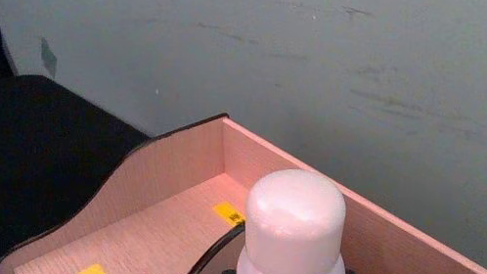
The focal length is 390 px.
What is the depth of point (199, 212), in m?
0.300
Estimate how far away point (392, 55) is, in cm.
27.4
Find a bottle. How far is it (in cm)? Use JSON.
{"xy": [290, 265], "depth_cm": 12.2}
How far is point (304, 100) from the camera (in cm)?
34.6
